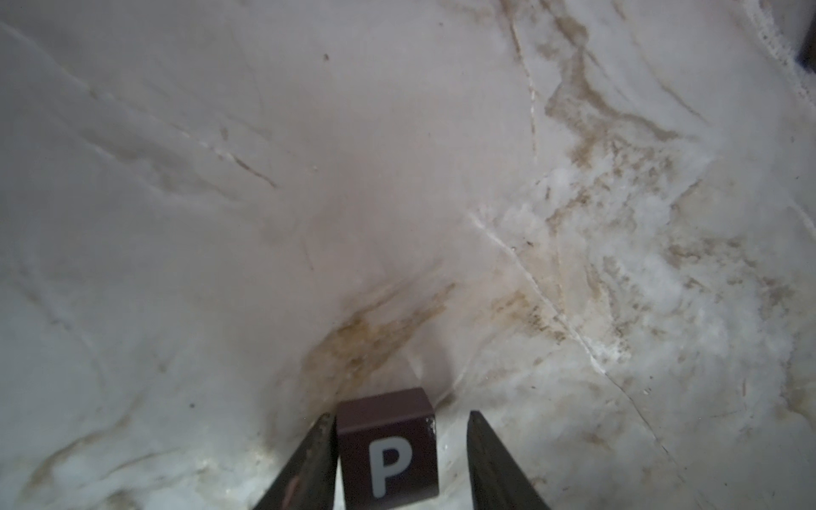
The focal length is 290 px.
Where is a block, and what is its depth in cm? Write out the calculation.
Pixel: (386, 426)
Opposite edges: (339, 456), (435, 443)
Apparent size = √((435 - 339)² + (456 - 443)²) = 97 px
Real size ≈ 2.7 cm
Distance from the camera = focal length × real size / apparent size = 290 × 2.7 / 97 = 8.1 cm
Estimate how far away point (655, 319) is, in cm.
11.8
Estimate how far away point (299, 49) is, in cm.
7.8
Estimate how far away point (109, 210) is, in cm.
7.3
